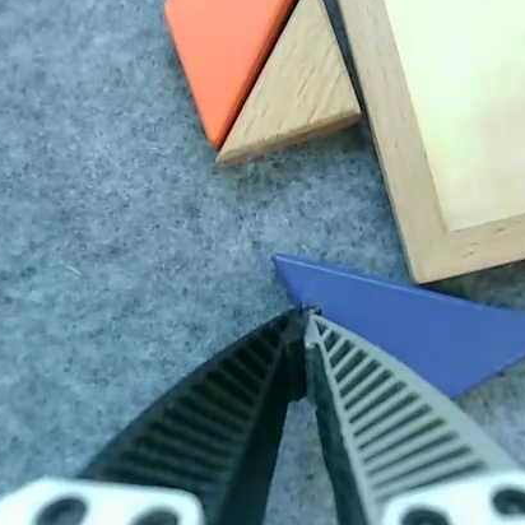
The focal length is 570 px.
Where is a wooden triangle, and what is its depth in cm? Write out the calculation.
Location: (294, 87)
Edges: (262, 67), (359, 119)
Apparent size = √((359 - 262)² + (119 - 67)²) = 110 px
True size ≈ 2.5 cm
Depth = focal length × true size / apparent size = 570 × 2.5 / 110 = 13.0 cm
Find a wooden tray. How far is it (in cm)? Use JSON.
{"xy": [398, 176], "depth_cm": 12.5}
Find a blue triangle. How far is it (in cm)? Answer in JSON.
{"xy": [430, 330], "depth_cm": 12.1}
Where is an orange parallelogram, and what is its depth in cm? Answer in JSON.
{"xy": [232, 15], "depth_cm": 12.9}
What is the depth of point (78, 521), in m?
0.07
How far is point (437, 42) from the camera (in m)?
0.13
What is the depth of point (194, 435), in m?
0.09
